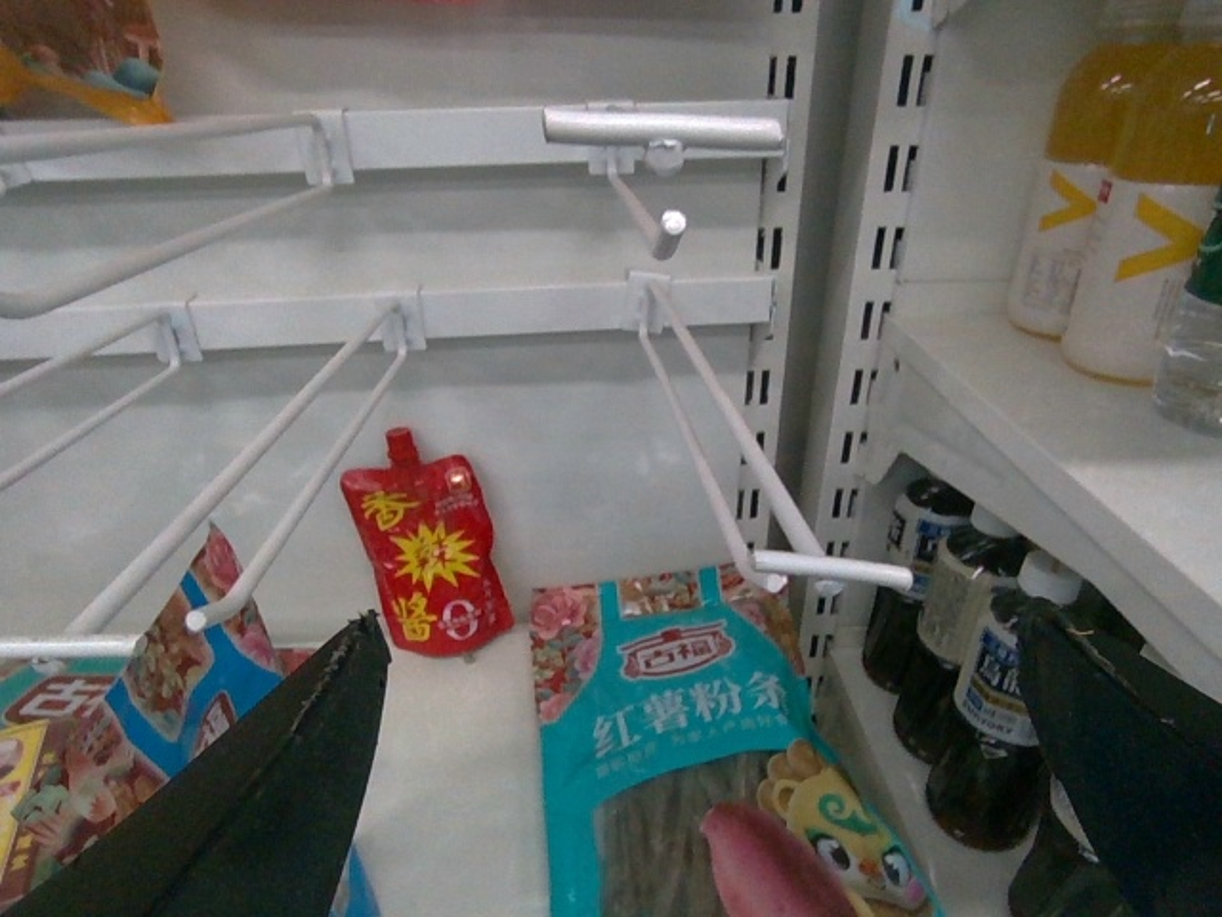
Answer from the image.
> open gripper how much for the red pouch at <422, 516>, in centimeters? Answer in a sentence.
The real-world width of the red pouch at <422, 516> is close to 8.7 centimeters.
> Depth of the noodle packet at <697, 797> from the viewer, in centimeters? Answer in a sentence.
Along the camera's viewing axis, the noodle packet at <697, 797> is 41.5 centimeters out.
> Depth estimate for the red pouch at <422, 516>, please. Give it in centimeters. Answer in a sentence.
The camera sees the red pouch at <422, 516> at a depth of 53.1 centimeters.
